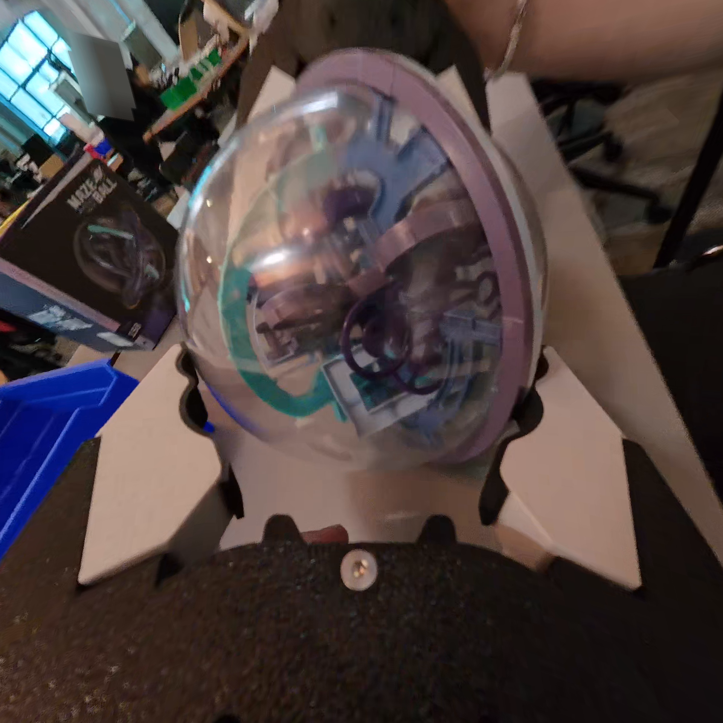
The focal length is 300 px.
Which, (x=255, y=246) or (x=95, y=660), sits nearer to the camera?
(x=95, y=660)

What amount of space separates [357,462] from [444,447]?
3.2 cm

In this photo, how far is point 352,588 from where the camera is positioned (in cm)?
4.9

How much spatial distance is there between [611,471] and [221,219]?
128 mm

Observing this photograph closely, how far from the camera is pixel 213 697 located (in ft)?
0.125

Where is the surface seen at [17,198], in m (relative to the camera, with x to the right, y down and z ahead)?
(-1.914, -0.906, 1.688)

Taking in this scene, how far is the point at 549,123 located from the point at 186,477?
1834 mm

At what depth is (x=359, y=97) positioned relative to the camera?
87mm

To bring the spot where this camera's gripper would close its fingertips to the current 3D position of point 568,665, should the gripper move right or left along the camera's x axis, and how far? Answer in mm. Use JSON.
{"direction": "right", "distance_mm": 28}

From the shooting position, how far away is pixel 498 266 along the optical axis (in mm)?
82

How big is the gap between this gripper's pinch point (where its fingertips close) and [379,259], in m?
0.067

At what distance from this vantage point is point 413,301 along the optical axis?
89 mm

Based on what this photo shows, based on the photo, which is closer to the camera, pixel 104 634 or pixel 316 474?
pixel 104 634

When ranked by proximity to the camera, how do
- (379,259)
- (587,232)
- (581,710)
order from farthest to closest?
(587,232)
(379,259)
(581,710)

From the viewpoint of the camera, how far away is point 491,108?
0.330 m

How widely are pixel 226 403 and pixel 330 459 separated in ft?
0.141

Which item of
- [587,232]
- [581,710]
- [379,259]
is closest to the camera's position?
[581,710]

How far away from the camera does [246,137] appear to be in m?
0.096

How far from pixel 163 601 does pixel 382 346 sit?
0.073 metres

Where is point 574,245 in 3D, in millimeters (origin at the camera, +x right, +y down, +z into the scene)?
(143, -78, 203)

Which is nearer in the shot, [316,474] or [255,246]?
[255,246]

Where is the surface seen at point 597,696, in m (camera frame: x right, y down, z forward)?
(0.030, 0.042, 0.038)

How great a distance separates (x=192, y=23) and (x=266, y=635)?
13.454 feet

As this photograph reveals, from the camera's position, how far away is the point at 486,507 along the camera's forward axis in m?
0.074

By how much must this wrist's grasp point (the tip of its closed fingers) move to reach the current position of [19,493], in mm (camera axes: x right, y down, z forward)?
(-326, 141, 137)

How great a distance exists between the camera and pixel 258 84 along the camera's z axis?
159mm

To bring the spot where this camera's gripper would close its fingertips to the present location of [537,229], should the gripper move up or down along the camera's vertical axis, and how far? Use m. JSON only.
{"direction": "up", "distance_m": 0.027}
